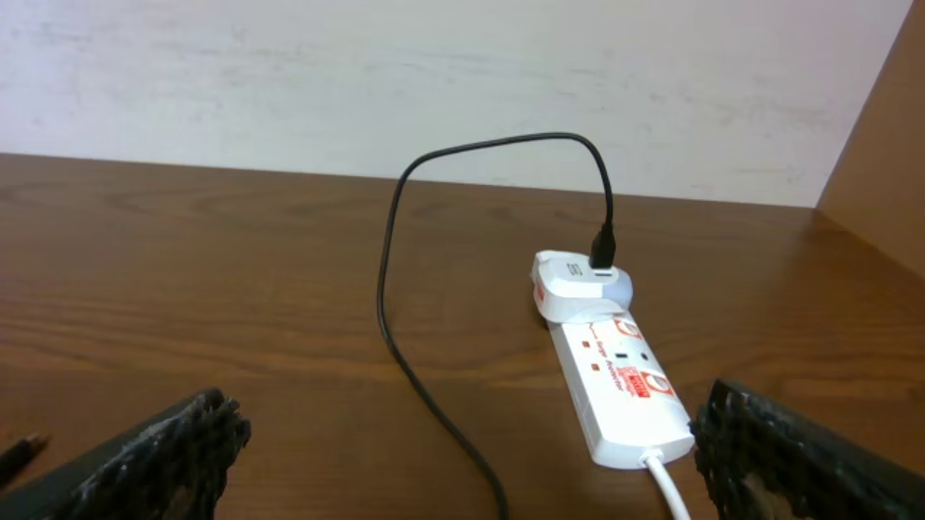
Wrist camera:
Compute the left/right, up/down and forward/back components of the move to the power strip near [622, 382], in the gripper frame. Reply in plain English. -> The hand-frame displacement from the fingertips to the power strip near [622, 382] is 0.103 m to the right, 0.124 m down and 0.166 m forward.
